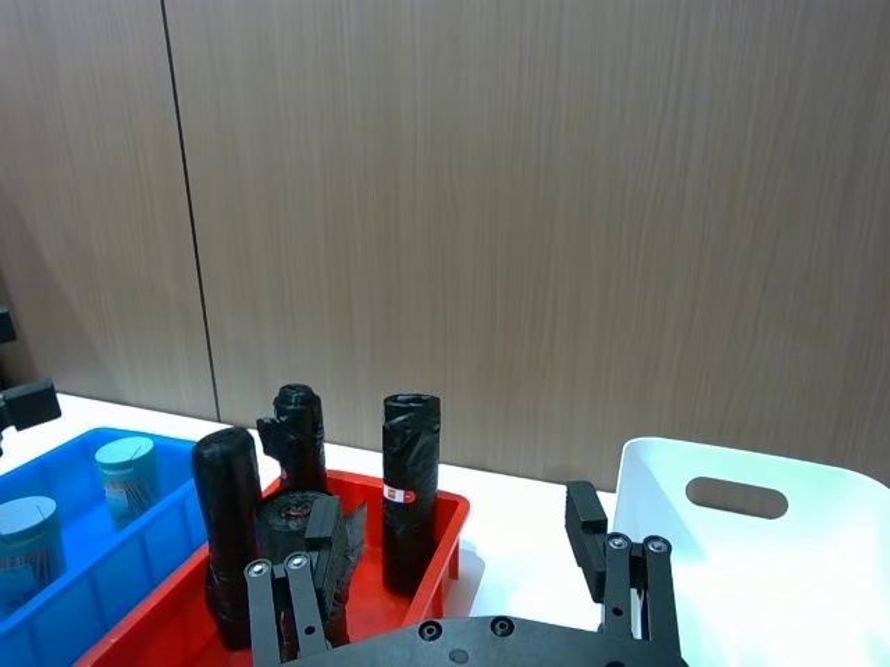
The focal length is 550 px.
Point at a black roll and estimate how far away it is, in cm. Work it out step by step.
Position in the image: (412, 416)
Edges: (411, 395), (411, 594)
Size in pixels = 594 − 395 = 199 px
Physical size ≈ 16.4 cm
Depth = focal length × physical size / size in pixels = 550 × 16.4 / 199 = 45.3 cm
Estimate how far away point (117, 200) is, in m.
0.684
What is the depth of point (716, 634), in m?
0.422
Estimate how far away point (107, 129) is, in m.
0.655
